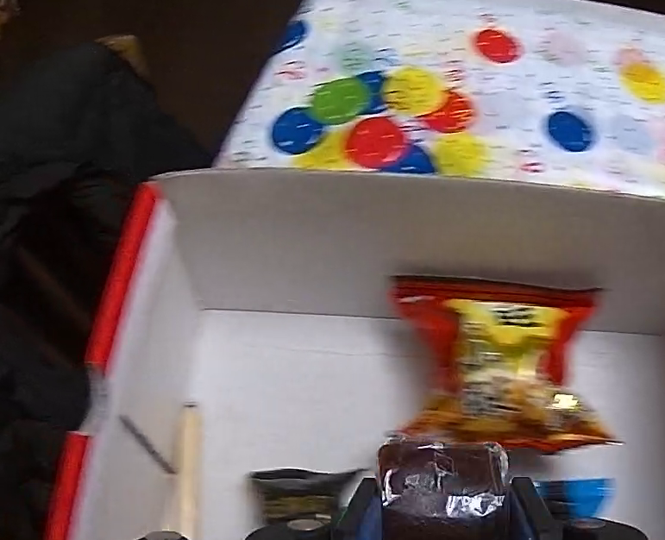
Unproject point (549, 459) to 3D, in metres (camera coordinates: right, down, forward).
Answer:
(0.109, 0.096, 0.305)

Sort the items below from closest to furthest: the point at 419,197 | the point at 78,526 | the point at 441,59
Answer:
the point at 78,526 → the point at 419,197 → the point at 441,59

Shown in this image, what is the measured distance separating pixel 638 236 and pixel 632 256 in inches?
0.58

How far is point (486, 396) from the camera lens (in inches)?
10.46

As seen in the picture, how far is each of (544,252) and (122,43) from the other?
42.5 cm

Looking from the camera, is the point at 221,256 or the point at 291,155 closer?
the point at 221,256

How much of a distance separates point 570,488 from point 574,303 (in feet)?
0.302

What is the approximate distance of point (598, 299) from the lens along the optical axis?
313 mm

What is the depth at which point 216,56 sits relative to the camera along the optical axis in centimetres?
170.3

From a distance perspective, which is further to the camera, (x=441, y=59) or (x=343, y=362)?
(x=441, y=59)

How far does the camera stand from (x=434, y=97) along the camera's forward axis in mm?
466

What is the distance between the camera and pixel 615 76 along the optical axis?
479 mm

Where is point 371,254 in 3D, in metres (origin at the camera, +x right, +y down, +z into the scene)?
(0.019, -0.007, 0.317)

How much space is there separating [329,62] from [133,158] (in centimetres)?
18.7

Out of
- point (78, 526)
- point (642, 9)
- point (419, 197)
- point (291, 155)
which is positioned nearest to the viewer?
point (78, 526)

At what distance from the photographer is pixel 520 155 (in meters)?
0.428

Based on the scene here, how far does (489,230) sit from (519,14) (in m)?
0.333

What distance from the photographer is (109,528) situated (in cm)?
23.3

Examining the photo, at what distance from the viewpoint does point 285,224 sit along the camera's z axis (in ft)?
1.004

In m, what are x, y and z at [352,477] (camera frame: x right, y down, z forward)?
(0.008, 0.097, 0.295)

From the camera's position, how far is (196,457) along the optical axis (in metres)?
0.318

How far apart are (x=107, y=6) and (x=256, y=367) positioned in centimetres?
197.5

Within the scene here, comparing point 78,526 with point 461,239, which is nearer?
point 78,526
